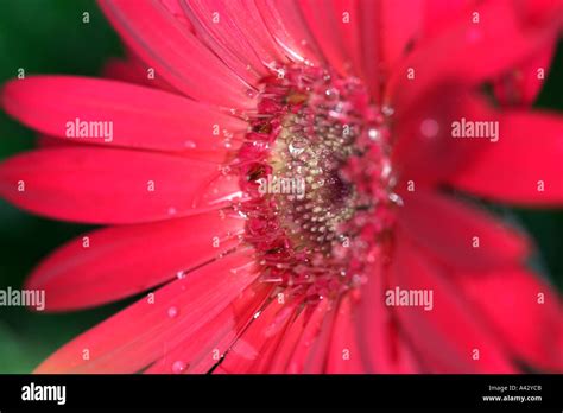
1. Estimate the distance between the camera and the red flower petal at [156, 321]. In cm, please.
13.3 centimetres
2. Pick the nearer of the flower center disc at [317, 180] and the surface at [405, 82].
the surface at [405, 82]
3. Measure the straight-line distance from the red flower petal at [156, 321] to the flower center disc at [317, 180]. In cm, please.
2.7 centimetres
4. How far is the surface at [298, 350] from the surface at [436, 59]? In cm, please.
4.0 centimetres
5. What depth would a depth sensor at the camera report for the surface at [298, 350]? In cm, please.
12.9 centimetres
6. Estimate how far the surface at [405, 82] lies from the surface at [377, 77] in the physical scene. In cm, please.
0.6 centimetres
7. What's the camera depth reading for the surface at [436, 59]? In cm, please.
11.1 centimetres
